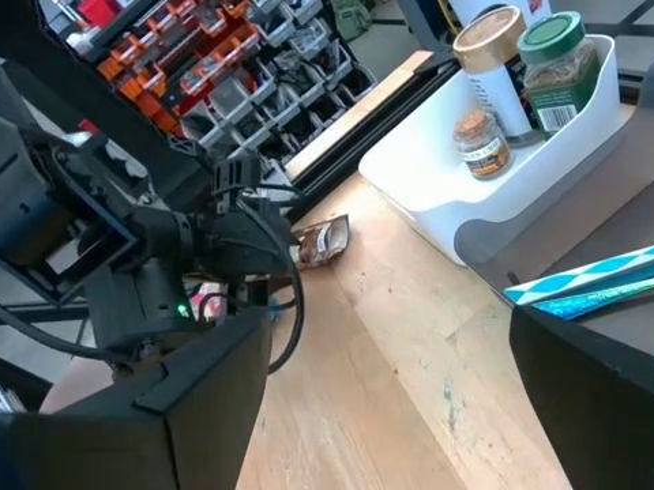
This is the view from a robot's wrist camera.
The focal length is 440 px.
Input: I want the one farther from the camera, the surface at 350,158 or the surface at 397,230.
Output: The surface at 350,158
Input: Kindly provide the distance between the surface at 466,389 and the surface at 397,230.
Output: 0.199 meters
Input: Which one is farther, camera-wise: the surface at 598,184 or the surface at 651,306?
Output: The surface at 598,184
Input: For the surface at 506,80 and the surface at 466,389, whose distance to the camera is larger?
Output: The surface at 506,80
